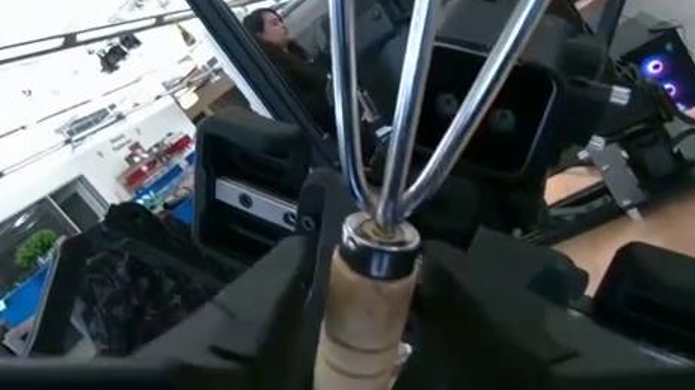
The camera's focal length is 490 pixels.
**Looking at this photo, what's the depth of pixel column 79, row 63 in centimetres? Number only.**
459.1

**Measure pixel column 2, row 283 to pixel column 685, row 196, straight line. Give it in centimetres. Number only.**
504.4

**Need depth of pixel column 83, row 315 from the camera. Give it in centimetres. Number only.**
173.2

